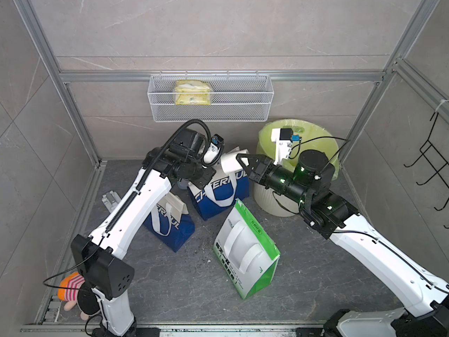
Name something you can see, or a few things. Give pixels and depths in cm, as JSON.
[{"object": "white wire mesh basket", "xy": [231, 99], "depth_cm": 90.6}, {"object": "yellow wet wipes pack", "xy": [187, 92], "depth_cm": 88.8}]
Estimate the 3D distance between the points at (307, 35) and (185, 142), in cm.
60.7
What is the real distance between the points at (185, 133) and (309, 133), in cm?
57.7
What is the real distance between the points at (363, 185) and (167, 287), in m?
0.918
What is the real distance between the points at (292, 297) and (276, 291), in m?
0.056
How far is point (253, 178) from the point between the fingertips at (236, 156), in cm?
10.1
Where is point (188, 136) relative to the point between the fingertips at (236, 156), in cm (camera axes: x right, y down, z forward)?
-11.9, -3.9, -7.7
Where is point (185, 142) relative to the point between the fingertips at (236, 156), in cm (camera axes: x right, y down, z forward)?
-12.5, -2.4, -7.6
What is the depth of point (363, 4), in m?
0.779
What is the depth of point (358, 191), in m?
1.157
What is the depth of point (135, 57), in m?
0.898
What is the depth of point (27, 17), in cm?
77.8
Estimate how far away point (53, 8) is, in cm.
78.2
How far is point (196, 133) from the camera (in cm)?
59.9
